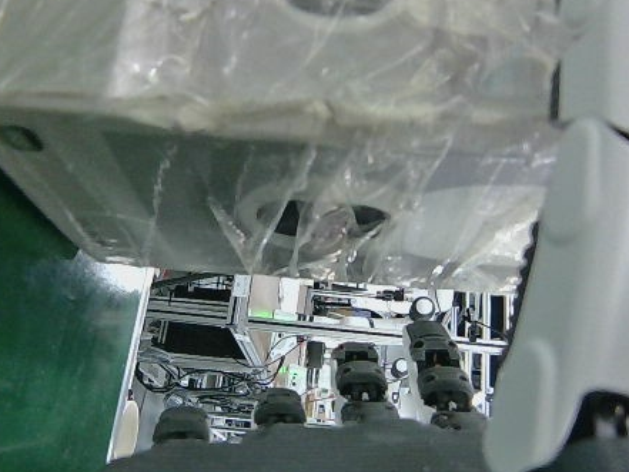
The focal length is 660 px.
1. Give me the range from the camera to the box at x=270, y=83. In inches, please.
4.6 in
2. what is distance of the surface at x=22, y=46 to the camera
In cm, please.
11.6 cm
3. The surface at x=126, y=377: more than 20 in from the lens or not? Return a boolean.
False
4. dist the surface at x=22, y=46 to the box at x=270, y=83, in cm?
4.4 cm
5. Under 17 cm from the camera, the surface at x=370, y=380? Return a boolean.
False
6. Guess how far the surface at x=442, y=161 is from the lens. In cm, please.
12.6 cm
